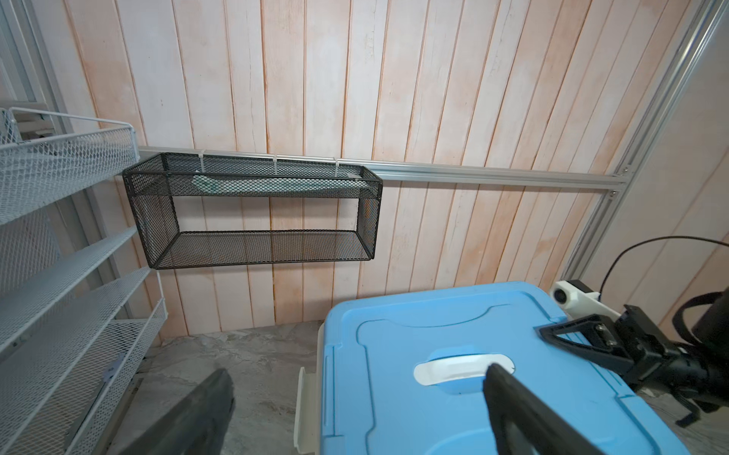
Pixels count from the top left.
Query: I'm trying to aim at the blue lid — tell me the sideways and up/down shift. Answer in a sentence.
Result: Depth aside, aligning with the blue lid needs a move of 2.9 centimetres to the right and 18.7 centimetres down.
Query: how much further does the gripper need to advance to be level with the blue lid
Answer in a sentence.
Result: The axial distance from the jaws to the blue lid is 9.7 centimetres.
